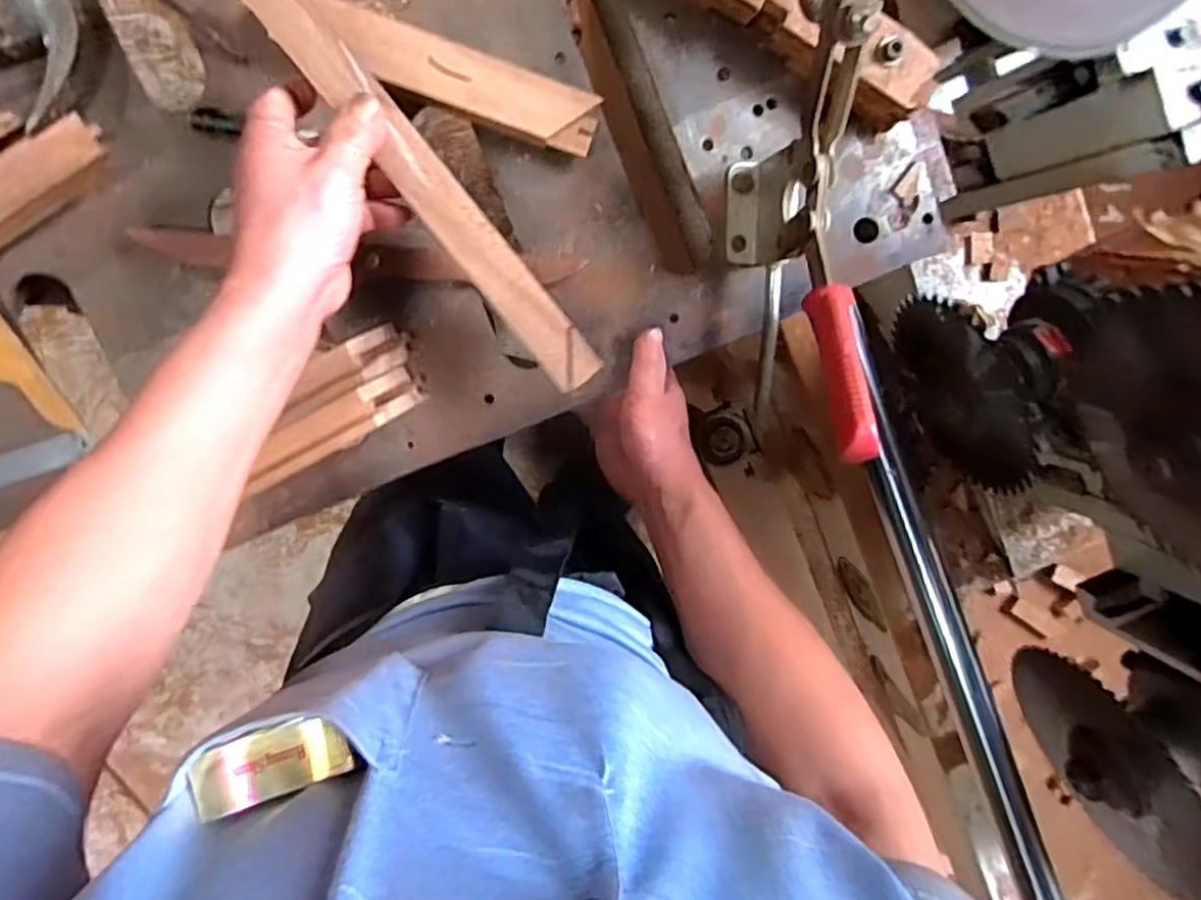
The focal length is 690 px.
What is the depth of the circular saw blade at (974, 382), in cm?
61.2
